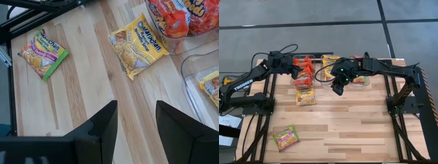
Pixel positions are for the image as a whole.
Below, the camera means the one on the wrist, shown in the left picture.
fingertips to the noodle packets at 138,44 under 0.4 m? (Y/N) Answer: Y
